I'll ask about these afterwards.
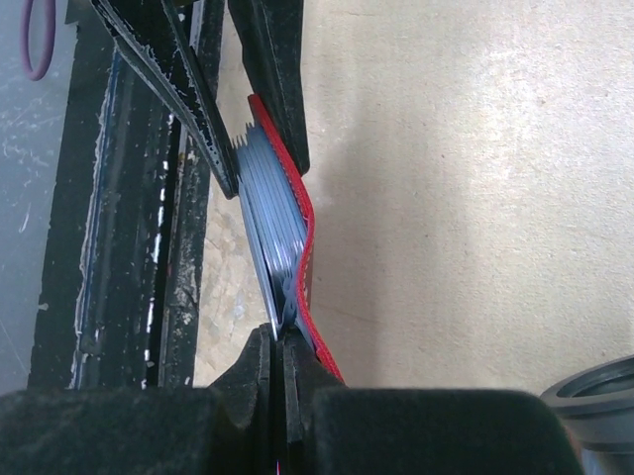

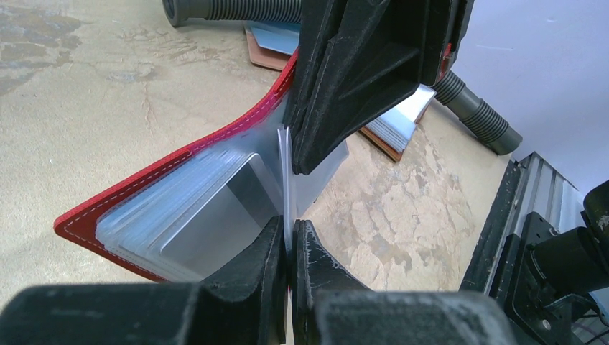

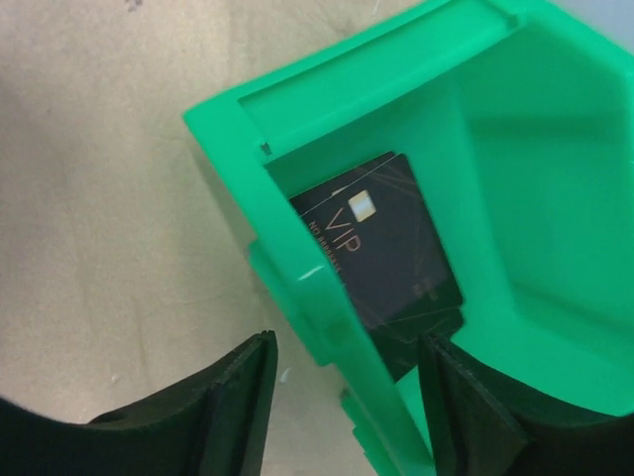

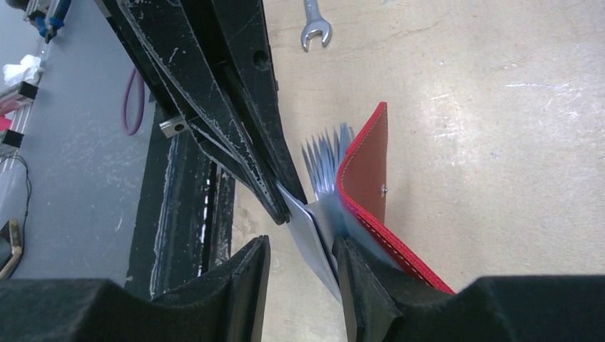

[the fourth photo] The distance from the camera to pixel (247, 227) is 306 mm.
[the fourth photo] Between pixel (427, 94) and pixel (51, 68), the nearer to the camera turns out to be pixel (427, 94).
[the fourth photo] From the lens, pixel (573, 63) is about 214 mm away.
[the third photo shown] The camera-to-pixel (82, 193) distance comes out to 137 mm.
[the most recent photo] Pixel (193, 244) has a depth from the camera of 327 mm.
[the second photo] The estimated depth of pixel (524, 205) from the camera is 455 mm.
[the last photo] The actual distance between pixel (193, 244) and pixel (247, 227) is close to 69 mm.
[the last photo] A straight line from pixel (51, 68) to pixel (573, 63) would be 853 mm long.
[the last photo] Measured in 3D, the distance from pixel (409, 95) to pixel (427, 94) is 15 mm.
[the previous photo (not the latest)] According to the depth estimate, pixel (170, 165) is 148 mm from the camera.
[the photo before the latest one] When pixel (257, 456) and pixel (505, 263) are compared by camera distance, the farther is pixel (505, 263).
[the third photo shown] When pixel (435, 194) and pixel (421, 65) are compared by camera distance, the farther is pixel (435, 194).
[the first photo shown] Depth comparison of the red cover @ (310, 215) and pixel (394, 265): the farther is pixel (394, 265).
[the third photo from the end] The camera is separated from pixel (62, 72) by 255 mm.
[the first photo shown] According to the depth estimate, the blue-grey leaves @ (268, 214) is 146 mm from the camera.
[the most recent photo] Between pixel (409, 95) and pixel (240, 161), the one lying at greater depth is pixel (409, 95).
